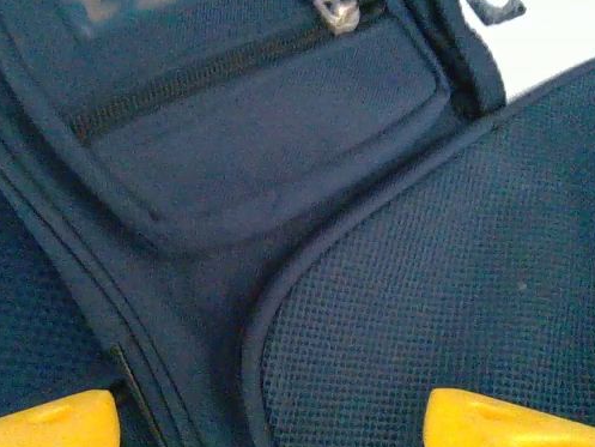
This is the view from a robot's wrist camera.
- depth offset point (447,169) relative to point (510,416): 6.9 centimetres
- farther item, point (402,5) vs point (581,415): point (402,5)
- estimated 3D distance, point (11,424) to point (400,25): 15.2 centimetres
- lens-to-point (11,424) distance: 7.2 centimetres
